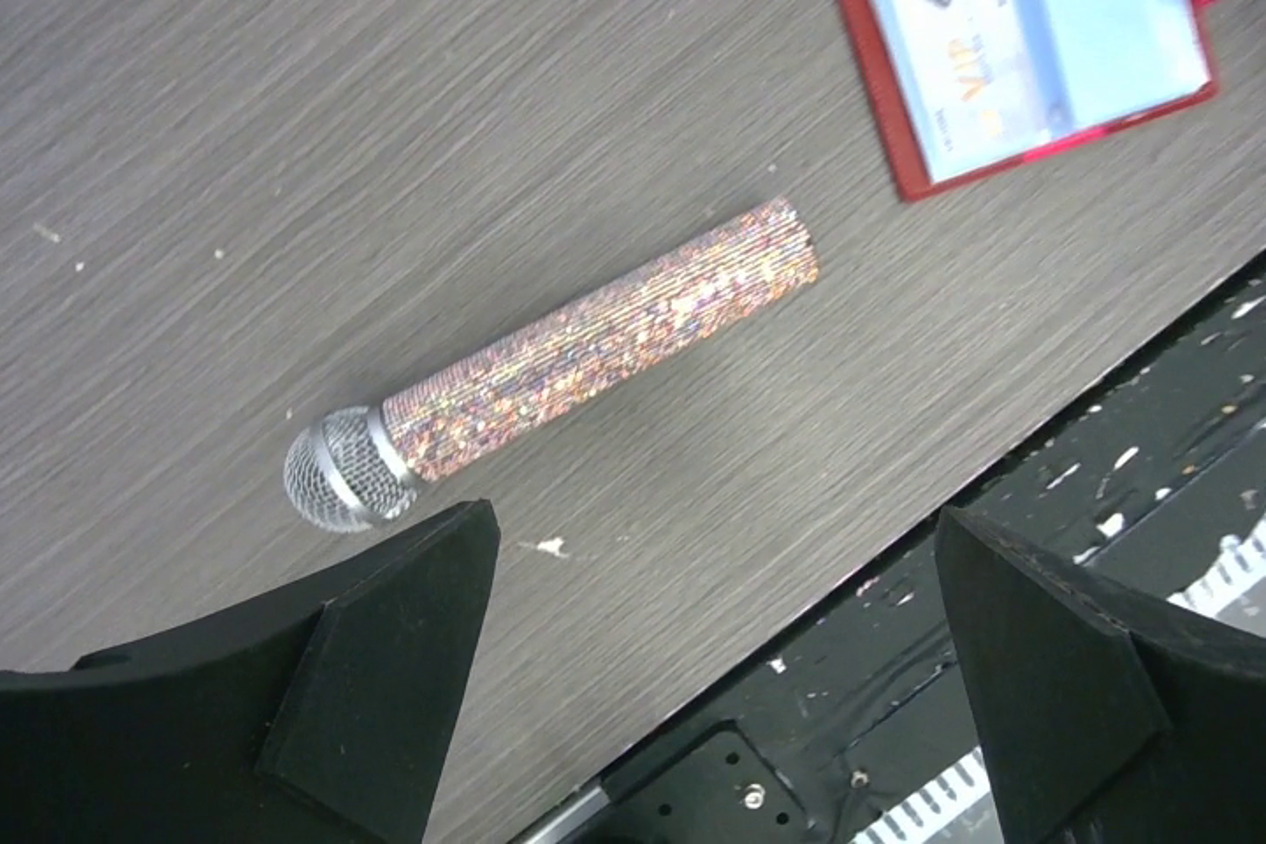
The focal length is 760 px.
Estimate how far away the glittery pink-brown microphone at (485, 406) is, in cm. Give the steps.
Actual size ≈ 22.7 cm
Edges: (291, 500), (811, 250)
Apparent size = √((811 - 291)² + (500 - 250)²) = 577 px
Depth = focal length · actual size / apparent size = 760 · 22.7 / 577 = 29.9 cm
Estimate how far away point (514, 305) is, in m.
0.334
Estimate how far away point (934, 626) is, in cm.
36.9
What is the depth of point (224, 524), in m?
0.332
